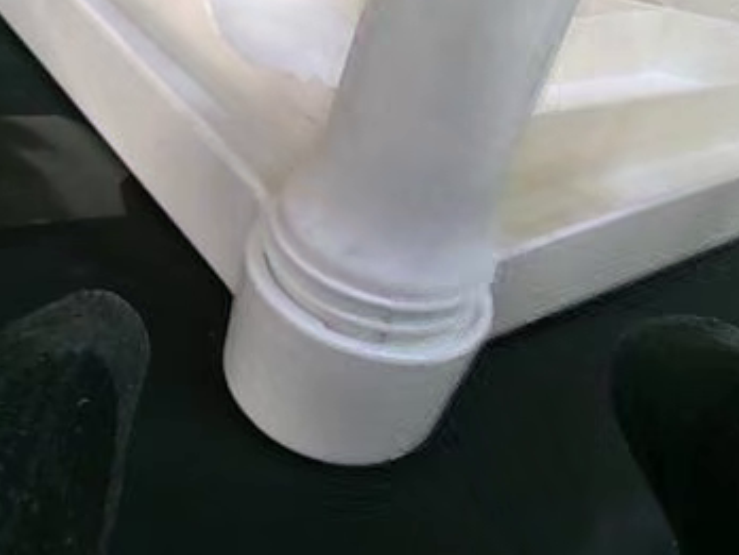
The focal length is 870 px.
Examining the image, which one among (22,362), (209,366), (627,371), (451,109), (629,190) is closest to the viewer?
(22,362)

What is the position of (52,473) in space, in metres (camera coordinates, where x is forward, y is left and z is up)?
(0.069, 0.026, -0.016)

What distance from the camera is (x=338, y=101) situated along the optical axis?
0.156 m

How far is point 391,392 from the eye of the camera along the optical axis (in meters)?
0.168

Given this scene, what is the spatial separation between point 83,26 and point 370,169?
0.441ft

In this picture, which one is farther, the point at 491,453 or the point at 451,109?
the point at 491,453

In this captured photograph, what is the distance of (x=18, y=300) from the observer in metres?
0.186

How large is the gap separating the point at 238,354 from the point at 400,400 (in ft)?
0.114

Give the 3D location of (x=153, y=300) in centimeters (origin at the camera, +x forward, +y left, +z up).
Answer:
(19.8, 5.1, -0.6)

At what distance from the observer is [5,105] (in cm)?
24.5

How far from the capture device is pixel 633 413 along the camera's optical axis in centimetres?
9.9

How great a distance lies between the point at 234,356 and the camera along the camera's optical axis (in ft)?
0.587

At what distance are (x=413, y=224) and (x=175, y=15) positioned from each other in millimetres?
131

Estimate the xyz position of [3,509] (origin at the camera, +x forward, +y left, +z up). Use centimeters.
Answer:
(6.2, 2.7, -1.7)

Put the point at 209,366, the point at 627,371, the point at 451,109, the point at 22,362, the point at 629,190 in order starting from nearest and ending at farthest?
1. the point at 22,362
2. the point at 627,371
3. the point at 451,109
4. the point at 209,366
5. the point at 629,190

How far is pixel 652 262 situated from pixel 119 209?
0.160 meters

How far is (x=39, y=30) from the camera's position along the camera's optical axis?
264mm

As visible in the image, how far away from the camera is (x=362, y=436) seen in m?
0.173

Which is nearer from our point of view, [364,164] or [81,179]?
[364,164]

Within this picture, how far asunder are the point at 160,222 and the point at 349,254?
0.271 feet

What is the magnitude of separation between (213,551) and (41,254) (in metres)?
0.088

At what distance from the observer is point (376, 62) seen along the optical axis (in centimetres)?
14.3
